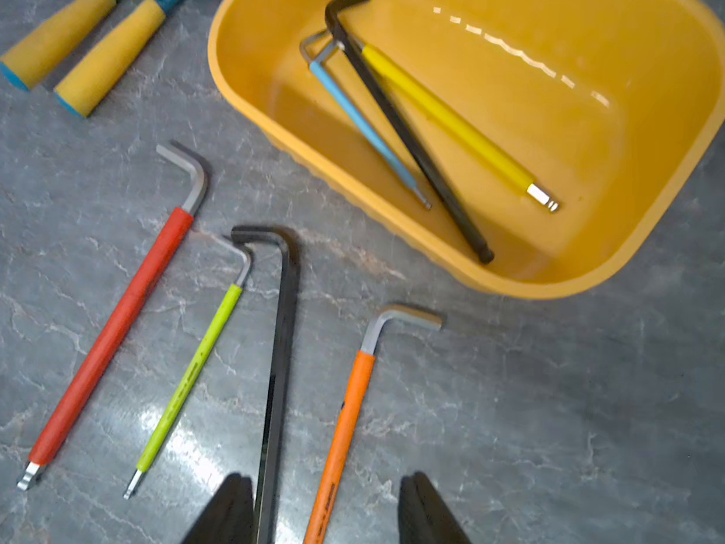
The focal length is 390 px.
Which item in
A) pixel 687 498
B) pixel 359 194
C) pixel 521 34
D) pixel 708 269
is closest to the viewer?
pixel 359 194

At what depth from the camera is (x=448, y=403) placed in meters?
0.234

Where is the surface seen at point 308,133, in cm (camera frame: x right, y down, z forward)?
(-3.8, -8.9, 27.1)

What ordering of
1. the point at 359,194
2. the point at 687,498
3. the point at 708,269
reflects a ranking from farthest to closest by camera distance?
the point at 708,269, the point at 687,498, the point at 359,194

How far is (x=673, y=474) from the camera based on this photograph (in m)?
0.221

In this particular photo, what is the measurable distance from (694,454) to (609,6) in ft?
0.734

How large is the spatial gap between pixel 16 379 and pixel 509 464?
32.6 cm

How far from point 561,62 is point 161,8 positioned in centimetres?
29.3

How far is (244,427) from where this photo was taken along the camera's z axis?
0.236 m

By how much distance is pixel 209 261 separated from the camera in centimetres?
26.0

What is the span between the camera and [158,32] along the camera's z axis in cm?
30.3

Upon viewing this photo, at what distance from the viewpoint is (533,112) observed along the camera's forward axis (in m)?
0.264

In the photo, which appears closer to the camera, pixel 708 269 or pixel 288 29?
pixel 708 269

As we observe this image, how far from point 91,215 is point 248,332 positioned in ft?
0.494

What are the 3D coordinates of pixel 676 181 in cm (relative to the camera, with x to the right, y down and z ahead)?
(13.3, -3.6, 18.4)

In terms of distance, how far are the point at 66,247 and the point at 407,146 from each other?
255 millimetres

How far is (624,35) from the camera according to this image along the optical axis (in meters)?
0.230

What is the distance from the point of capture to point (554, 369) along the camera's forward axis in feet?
0.769

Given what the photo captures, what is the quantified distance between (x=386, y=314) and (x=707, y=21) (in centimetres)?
19.8

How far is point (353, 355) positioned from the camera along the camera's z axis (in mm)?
242

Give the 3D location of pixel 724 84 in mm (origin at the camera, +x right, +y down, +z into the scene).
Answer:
(158, -77, 193)

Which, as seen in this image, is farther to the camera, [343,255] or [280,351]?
[343,255]

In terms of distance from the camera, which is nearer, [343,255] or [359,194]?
[359,194]
